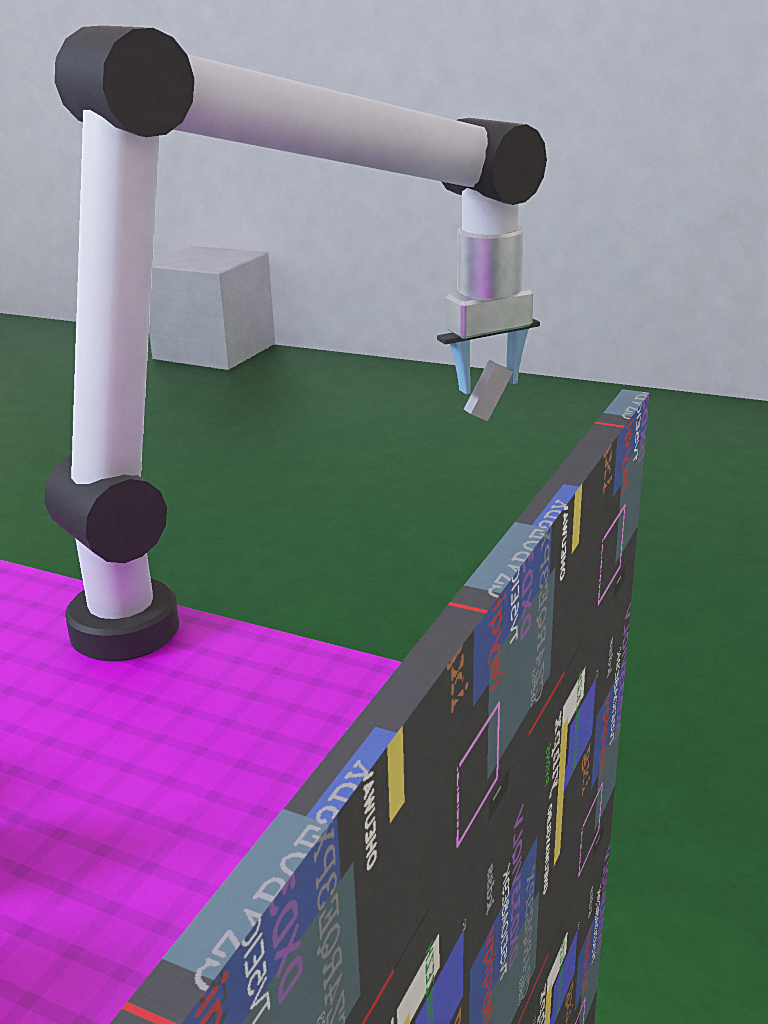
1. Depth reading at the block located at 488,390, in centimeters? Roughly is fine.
125
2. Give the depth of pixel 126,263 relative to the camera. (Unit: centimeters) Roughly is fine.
89
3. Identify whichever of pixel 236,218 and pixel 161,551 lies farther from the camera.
pixel 236,218
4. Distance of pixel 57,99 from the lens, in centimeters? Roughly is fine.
385
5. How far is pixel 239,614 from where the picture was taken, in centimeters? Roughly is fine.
229
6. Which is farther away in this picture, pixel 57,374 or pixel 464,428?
pixel 57,374
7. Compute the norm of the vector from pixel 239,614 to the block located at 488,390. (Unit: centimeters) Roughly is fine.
118
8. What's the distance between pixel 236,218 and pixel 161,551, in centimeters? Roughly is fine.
165
